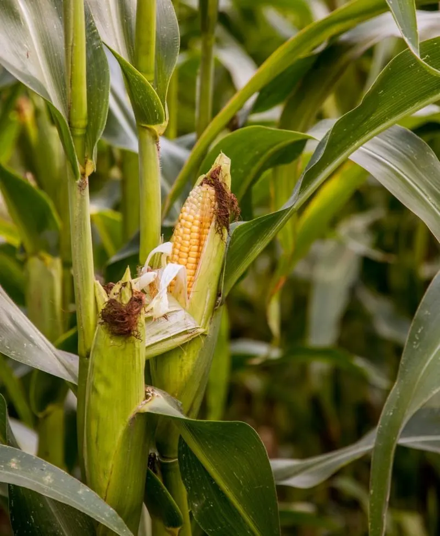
What's the actual width across the thick green stalk at column 148, row 191, in centimeters?

1.8 cm

What's the biggest dimension of the corn husk at column 199, row 350, in centimeters?

27.3 cm

How far should the jaws open to grab the corn husk at column 199, row 350, in centimeters?

5.7 cm

